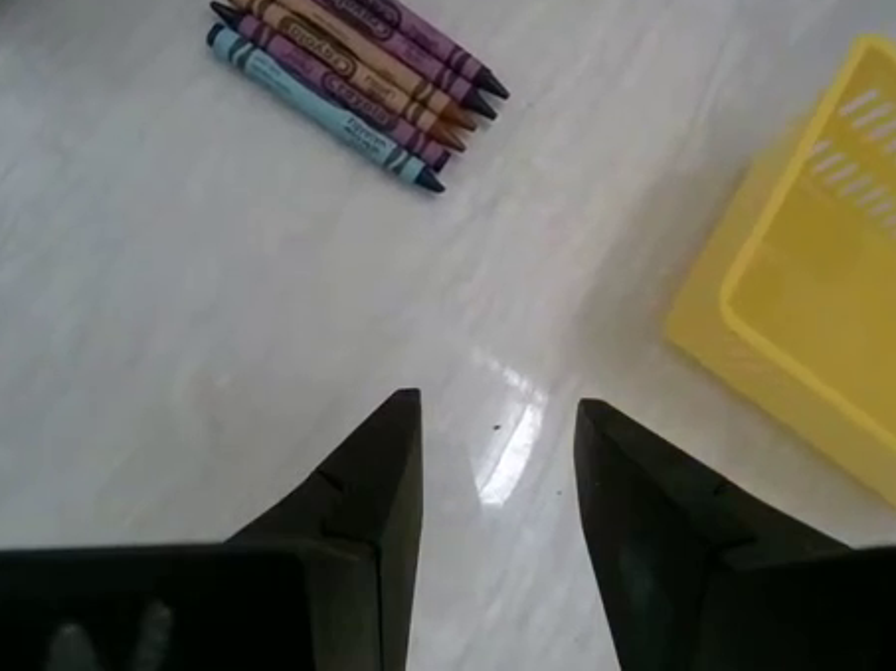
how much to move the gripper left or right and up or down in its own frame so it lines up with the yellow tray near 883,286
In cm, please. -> 16.3 cm to the right; 2.2 cm down
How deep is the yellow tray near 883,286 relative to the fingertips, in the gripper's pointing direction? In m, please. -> roughly 0.146 m
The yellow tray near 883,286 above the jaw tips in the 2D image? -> yes
